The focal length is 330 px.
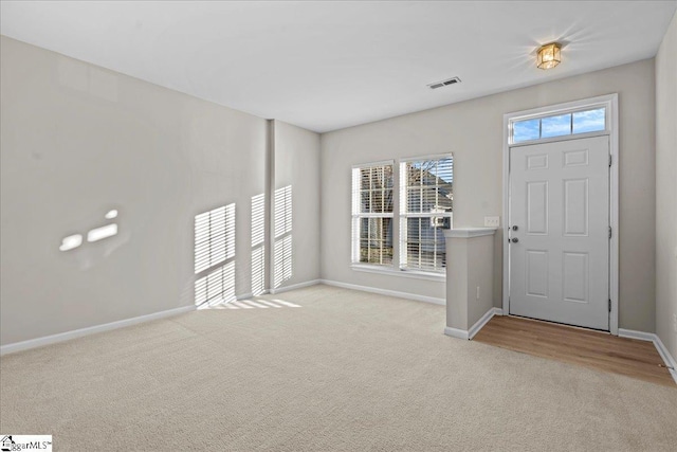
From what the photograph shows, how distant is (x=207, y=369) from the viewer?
2.55m

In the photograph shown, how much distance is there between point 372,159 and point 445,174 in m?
1.25

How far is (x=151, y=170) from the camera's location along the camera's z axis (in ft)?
12.5

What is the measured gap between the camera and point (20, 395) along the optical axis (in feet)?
7.07

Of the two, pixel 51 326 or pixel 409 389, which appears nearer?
pixel 409 389

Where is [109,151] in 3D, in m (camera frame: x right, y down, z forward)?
(-2.43, -0.79, 3.47)

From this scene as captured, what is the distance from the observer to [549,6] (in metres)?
2.48

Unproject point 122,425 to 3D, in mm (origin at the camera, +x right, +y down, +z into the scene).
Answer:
(-1228, 1129, 1856)

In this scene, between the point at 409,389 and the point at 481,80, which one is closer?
the point at 409,389

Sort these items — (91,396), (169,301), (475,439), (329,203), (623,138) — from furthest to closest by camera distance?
(329,203) > (169,301) > (623,138) > (91,396) > (475,439)

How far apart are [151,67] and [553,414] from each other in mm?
4519

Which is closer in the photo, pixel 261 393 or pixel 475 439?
pixel 475 439

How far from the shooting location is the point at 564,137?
12.0 ft

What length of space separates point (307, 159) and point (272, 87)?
191 cm

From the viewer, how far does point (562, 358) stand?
2.77 meters

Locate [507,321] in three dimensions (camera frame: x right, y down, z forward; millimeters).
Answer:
(1964, 1108, 3807)

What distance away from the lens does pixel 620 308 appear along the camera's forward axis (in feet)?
11.0

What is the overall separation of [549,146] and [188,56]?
400 centimetres

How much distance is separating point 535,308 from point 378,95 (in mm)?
3230

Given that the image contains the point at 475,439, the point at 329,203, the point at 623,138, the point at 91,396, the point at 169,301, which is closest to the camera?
the point at 475,439

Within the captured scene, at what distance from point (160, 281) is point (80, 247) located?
894 mm

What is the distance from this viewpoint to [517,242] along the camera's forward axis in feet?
13.1

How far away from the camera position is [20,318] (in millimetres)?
2932
